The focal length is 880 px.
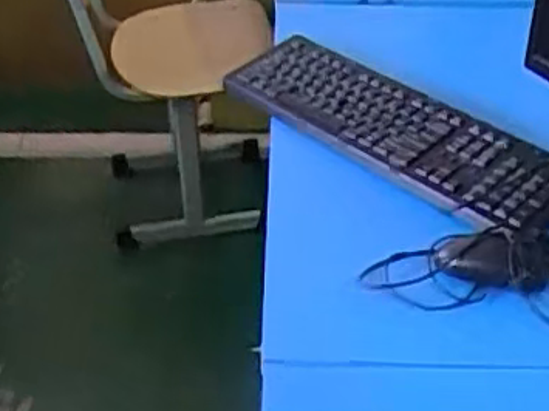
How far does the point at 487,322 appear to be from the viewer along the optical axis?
0.837 metres

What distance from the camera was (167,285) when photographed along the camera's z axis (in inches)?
83.00

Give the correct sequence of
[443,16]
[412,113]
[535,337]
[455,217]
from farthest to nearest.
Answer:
[443,16]
[412,113]
[455,217]
[535,337]

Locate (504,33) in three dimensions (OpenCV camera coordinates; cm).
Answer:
(33.2, -24.8, 127.4)

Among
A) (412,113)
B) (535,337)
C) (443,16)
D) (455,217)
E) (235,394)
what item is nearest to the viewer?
(535,337)

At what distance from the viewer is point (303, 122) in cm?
106.0

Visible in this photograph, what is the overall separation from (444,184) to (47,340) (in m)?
1.419

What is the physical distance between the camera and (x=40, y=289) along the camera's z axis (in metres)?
2.158

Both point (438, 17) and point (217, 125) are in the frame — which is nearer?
point (438, 17)

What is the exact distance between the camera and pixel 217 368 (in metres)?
2.059

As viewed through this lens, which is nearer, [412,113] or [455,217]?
[455,217]

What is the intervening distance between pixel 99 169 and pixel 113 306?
14.38 inches

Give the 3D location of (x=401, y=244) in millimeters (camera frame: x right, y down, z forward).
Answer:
(131, 41, 910)

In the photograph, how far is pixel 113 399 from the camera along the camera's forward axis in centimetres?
209.9

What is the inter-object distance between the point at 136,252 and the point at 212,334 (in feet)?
0.934

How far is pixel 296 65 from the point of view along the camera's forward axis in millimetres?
1131

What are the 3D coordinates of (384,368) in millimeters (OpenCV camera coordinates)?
(101, 149, 805)

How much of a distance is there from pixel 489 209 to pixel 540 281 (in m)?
0.100

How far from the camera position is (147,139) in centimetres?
214.5

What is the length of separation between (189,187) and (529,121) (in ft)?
3.824

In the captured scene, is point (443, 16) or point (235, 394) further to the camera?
point (235, 394)

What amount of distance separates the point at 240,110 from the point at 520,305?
1.387 meters

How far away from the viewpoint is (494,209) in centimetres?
92.5
